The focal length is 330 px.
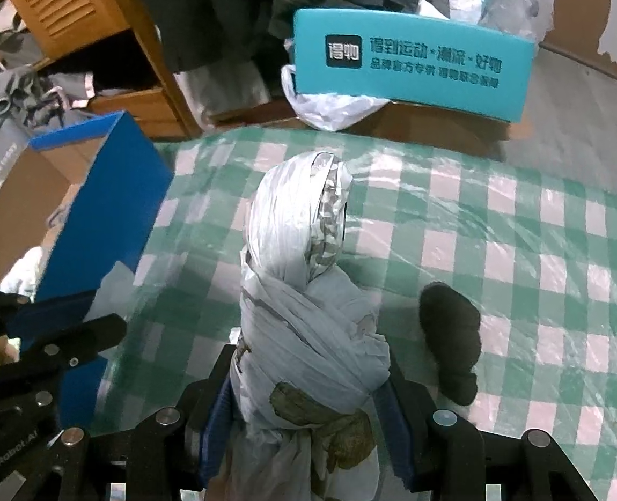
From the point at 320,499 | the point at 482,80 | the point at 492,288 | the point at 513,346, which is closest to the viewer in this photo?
the point at 320,499

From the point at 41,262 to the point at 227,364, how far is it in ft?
1.223

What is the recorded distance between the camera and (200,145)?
0.368 m

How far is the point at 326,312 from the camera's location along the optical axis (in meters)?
0.096

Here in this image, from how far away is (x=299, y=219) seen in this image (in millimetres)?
99

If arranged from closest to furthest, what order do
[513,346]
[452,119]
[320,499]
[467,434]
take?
[467,434], [320,499], [513,346], [452,119]

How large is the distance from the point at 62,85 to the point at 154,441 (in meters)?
1.193

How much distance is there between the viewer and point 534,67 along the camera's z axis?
0.935 m

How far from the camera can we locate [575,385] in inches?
8.04

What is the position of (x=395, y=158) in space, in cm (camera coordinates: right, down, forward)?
(8.6, -9.2, 31.3)

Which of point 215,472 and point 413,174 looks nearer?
point 215,472

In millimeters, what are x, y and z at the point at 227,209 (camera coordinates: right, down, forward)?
(-79, -41, 317)

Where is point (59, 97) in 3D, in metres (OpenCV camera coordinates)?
(-0.797, -0.512, 0.759)

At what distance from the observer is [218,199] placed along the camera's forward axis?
1.052 feet

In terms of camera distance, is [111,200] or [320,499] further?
[111,200]

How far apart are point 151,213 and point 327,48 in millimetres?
325

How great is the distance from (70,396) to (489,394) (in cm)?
36.4

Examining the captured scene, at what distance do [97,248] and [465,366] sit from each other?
1.060ft

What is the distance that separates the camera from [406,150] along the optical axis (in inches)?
12.27

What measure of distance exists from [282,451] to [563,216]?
33.4cm

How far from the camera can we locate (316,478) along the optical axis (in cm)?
8.7

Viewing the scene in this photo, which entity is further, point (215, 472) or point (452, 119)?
point (452, 119)

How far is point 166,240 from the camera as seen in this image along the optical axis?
1.049 feet
